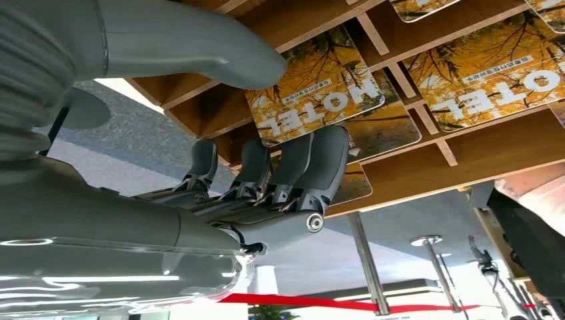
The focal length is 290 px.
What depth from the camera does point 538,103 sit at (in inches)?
3.62
